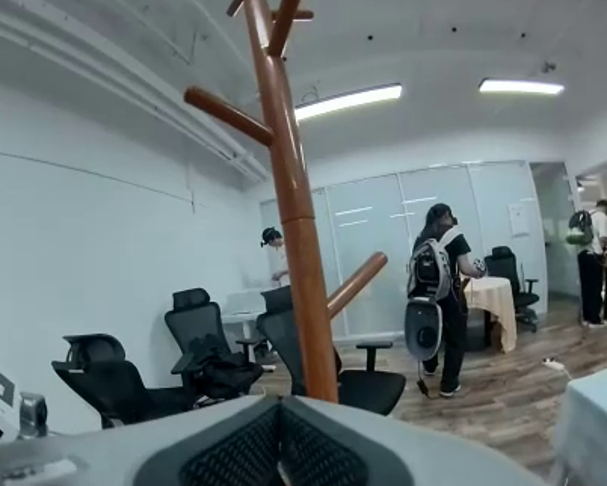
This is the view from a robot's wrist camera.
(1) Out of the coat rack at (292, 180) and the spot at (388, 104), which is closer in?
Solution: The coat rack at (292, 180).
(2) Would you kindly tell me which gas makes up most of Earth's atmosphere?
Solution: Nitrogen
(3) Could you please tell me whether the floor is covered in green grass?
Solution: No, the floor has a wood-plank look.
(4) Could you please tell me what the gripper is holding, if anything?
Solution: Nothing that can be seen
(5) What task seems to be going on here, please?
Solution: Unclear; people are standing around an office
